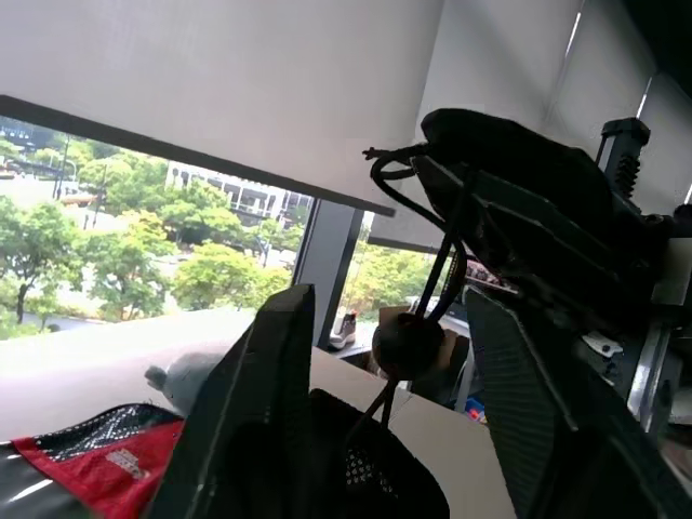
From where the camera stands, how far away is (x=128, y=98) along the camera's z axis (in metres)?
0.518

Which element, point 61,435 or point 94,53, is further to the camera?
point 94,53

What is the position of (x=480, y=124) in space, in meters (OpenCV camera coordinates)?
(0.032, -0.033, 0.102)

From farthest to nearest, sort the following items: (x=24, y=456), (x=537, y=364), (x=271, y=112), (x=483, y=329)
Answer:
(x=271, y=112)
(x=24, y=456)
(x=483, y=329)
(x=537, y=364)

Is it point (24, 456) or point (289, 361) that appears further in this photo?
point (24, 456)

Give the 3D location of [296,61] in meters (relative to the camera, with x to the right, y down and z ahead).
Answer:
(-0.078, -0.331, 0.698)

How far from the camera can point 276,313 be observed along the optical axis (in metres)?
0.083

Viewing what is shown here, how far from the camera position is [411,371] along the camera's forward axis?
0.120m

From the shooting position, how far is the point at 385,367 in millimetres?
123

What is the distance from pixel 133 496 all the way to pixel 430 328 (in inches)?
10.87

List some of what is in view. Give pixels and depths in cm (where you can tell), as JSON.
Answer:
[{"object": "cord toggle", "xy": [408, 344]}, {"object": "red-and-black case", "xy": [103, 461], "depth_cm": 31.0}]

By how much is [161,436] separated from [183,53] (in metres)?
0.458

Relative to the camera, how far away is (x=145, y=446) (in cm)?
33.4

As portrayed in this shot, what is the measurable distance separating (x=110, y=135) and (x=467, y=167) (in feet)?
1.750

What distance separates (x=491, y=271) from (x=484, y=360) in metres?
0.033

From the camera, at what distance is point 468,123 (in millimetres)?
104

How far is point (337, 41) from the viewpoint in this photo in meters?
0.748

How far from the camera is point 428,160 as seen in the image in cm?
11.5
